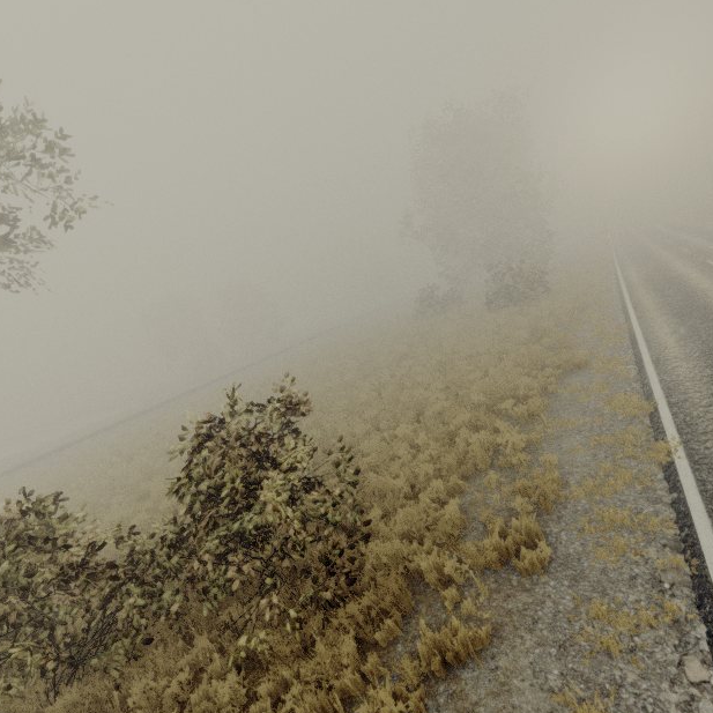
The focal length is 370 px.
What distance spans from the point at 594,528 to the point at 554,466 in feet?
5.51

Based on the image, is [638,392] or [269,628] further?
[638,392]

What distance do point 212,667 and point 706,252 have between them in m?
29.0

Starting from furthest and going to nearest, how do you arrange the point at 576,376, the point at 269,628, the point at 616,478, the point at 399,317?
the point at 399,317 > the point at 576,376 > the point at 616,478 > the point at 269,628

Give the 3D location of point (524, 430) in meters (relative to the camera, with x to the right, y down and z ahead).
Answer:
(4.22, 1.87, 9.34)

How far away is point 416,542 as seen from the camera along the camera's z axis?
6709 mm

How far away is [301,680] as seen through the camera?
4940 mm

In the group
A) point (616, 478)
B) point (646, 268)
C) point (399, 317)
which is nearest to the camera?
point (616, 478)

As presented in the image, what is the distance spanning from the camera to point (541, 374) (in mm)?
11780

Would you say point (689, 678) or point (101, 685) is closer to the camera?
point (689, 678)

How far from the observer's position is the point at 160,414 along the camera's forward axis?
30.6 m

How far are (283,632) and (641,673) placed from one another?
14.9 ft

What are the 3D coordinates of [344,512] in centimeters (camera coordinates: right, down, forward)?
(-27, 359, 852)

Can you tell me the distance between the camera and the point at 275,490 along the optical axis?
537cm

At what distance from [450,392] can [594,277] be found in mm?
20365

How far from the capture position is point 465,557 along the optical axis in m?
5.72

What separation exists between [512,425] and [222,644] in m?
7.93

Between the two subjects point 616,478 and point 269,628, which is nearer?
point 269,628

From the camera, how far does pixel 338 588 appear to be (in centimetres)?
633

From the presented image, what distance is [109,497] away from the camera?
48.0 feet
